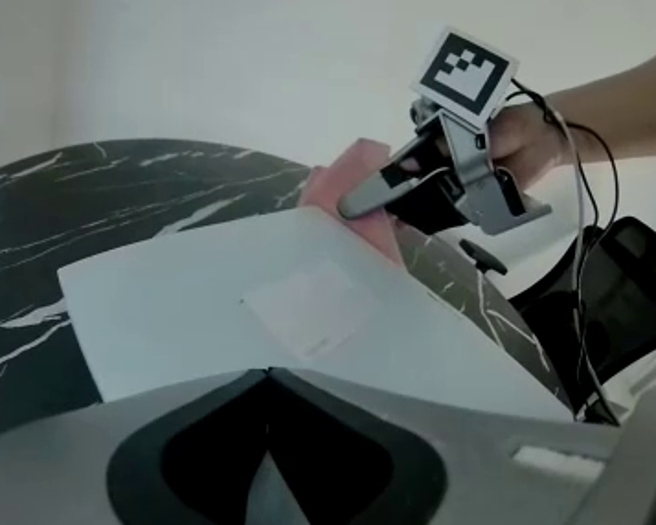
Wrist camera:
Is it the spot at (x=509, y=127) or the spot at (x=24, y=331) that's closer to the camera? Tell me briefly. I'd say the spot at (x=24, y=331).
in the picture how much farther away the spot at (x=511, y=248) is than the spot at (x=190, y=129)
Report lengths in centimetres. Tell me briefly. I'd say 21.6 cm.
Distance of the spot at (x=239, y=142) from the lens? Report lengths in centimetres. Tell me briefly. Looks like 74.2 cm.
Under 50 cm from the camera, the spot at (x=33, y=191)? Yes
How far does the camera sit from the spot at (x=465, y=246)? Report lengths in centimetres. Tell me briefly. I'd estimate 82.7 cm.
